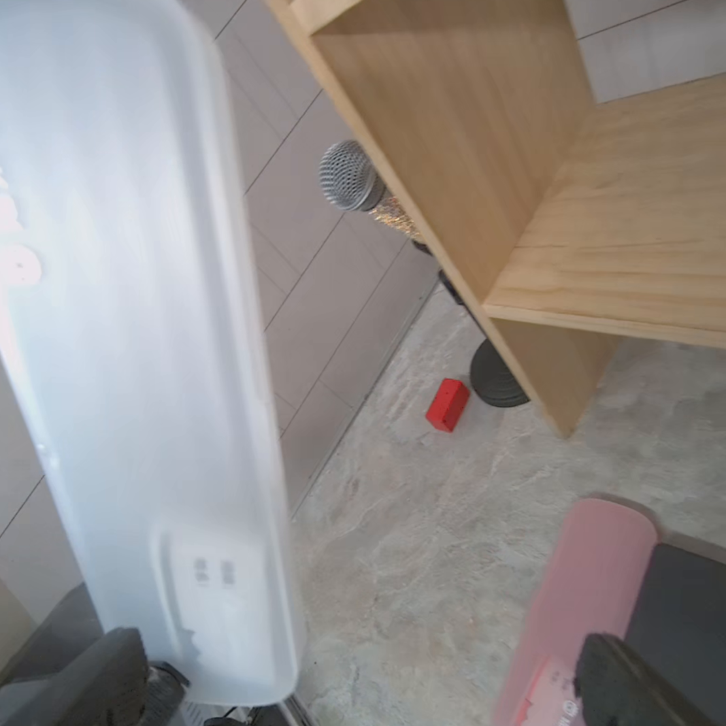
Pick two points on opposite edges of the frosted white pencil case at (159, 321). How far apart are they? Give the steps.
Actual span ≈ 7.3 cm
Opposite edges: (9, 378), (256, 286)
Span in the image = √((256 - 9)² + (378 - 286)²) = 264 px
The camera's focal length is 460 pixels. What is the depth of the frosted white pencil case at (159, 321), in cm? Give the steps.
Depth = focal length · actual span / span in the image = 460 · 7.3 / 264 = 12.7 cm
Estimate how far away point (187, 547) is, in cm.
15.1
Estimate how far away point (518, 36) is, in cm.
31.5
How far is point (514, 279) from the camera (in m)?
0.35
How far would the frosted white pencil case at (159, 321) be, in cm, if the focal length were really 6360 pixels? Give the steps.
Depth = focal length · actual span / span in the image = 6360 · 7.3 / 264 = 175.9 cm
